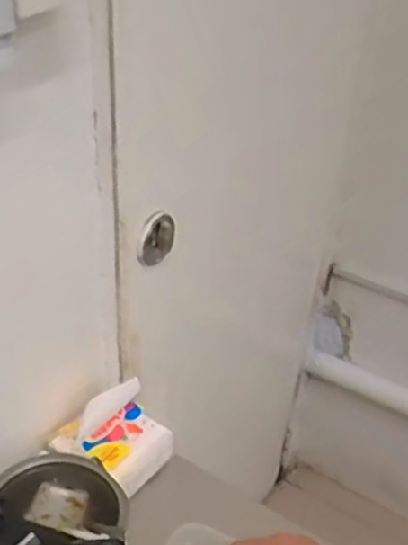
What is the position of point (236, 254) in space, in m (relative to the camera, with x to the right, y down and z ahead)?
(0.067, -0.036, 1.449)

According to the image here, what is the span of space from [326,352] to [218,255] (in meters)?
0.322

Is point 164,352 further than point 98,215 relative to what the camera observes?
Yes

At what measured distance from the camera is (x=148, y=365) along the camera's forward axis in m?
1.556

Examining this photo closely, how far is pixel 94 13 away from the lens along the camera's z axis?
60.7 cm

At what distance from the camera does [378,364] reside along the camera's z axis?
1514 mm

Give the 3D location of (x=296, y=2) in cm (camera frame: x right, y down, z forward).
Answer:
(14.1, -41.4, 114.5)

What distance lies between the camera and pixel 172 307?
1515mm

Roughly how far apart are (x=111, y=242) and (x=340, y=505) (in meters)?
1.276

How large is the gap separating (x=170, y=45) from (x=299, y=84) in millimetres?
259

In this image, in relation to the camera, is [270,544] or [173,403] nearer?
[270,544]

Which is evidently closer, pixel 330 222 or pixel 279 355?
pixel 330 222

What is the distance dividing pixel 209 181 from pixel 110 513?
86.6 cm

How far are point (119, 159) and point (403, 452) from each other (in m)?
1.126

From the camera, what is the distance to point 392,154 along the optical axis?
1104 millimetres

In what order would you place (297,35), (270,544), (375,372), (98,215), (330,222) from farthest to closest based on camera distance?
(375,372) > (330,222) > (297,35) > (98,215) > (270,544)

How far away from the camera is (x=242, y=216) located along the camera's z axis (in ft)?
4.595

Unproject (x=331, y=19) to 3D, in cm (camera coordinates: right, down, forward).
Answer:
(18.7, -37.0, 109.2)

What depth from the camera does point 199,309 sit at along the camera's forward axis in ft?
4.983

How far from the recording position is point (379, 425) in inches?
60.86

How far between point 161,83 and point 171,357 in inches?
23.03

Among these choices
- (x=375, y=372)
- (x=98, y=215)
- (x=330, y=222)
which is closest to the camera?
(x=98, y=215)

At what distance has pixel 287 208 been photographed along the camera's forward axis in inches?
53.15
